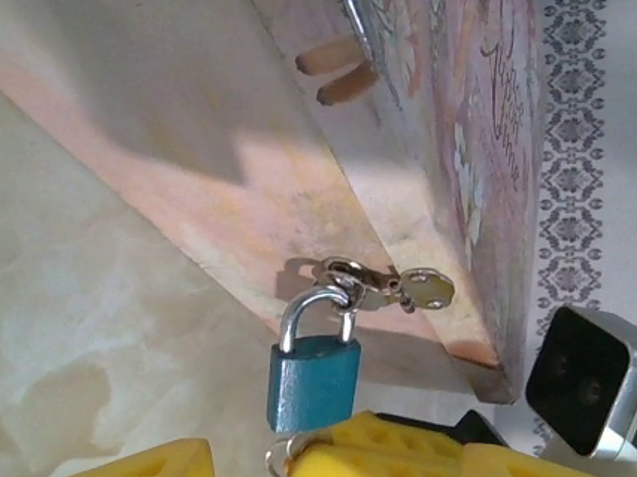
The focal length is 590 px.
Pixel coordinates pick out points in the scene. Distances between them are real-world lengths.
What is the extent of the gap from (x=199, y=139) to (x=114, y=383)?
0.240 ft

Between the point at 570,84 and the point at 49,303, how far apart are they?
2.311 ft

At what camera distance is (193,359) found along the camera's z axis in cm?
18.5

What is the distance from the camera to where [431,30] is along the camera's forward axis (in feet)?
0.392

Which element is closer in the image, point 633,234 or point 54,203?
point 54,203

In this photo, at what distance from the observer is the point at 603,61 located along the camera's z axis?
2.262ft

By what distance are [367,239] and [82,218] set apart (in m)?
0.071

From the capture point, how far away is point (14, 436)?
0.129 meters

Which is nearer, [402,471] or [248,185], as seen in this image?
[248,185]

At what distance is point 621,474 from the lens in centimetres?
18.0

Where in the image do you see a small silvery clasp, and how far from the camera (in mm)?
[379, 286], 157 mm

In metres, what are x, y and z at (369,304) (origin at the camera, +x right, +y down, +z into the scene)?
(0.015, 0.019, 0.169)

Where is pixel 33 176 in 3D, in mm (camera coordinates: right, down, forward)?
(-65, -14, 135)

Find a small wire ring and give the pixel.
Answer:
[282,459]

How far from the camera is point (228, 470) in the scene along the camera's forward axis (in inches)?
7.94

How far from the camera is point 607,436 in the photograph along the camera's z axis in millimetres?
177

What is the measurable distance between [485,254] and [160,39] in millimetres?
111

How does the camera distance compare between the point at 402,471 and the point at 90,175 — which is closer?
the point at 90,175

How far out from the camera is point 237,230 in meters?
0.157
